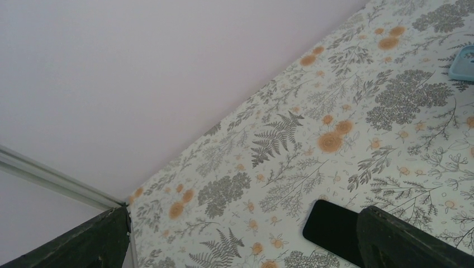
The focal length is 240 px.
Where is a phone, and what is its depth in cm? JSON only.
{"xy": [330, 230], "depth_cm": 36.8}
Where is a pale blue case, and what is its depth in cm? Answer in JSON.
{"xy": [461, 69], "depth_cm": 42.2}
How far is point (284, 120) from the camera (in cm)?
55.1
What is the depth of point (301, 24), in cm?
61.3
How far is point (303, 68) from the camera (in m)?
0.621
